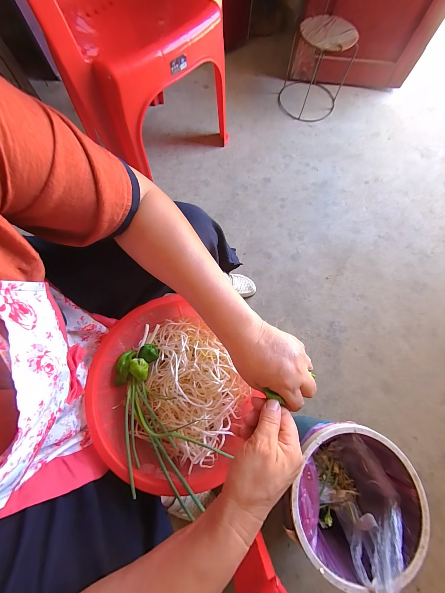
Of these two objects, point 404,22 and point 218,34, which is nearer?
point 218,34

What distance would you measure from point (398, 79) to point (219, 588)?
1.762m

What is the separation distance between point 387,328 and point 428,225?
0.504 m

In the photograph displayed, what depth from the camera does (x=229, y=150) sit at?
40.44 inches

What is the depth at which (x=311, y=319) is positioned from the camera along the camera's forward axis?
2.704 feet

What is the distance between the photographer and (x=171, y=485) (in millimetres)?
345

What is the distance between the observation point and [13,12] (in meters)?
0.866

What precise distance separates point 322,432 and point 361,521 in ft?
0.669

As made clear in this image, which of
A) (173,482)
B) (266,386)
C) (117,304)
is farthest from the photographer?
(117,304)

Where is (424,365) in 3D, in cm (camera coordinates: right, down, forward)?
(67.4, 23.2, 77.5)

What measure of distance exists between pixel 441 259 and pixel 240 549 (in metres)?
1.144

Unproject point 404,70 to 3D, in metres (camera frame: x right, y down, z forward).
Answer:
(0.833, -1.031, 1.059)

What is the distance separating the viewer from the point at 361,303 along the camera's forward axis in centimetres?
84.7

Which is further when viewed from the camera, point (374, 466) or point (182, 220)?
point (374, 466)

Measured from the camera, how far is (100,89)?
0.591 metres

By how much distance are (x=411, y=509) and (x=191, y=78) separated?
1644mm

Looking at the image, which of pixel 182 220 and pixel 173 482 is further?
pixel 173 482

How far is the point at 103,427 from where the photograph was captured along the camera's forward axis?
0.375m

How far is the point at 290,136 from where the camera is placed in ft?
3.465

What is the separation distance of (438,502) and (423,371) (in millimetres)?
359

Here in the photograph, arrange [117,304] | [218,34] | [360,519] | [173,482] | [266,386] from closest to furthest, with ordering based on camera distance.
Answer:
[266,386]
[173,482]
[117,304]
[360,519]
[218,34]

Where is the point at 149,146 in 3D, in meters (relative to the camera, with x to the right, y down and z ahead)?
(-0.320, -0.654, 1.012)

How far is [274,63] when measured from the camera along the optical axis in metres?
1.158
